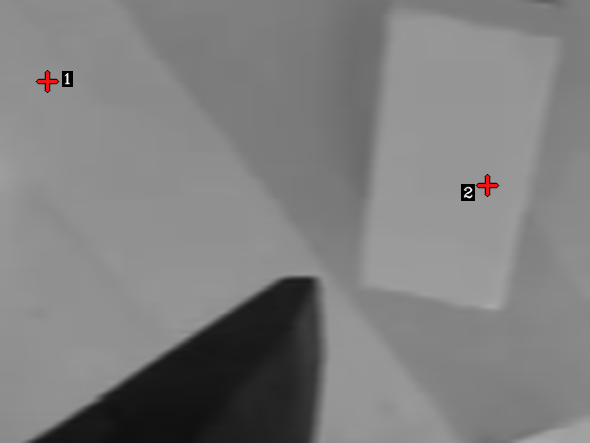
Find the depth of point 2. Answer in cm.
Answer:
16.8 cm
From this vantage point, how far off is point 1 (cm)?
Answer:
20.0 cm
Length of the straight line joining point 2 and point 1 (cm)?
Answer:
9.4 cm
